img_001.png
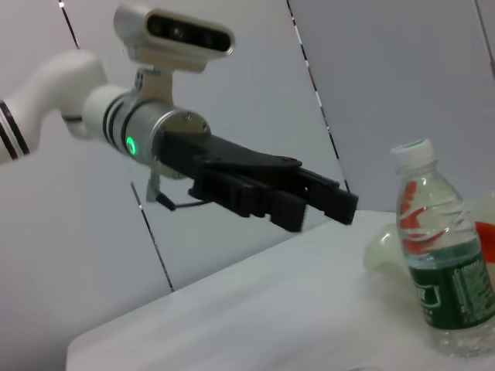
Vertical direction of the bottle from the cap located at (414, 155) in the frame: down
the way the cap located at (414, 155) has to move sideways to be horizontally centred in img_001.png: left.
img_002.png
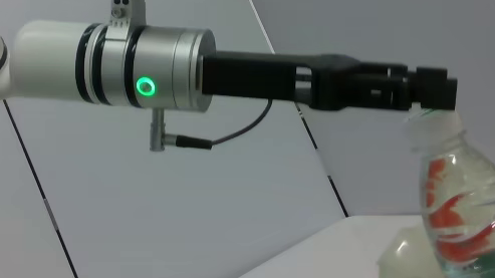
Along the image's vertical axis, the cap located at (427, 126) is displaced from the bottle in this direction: up.
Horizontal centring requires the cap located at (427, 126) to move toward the left.
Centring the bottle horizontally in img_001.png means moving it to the left.
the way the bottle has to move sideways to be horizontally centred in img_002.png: left.
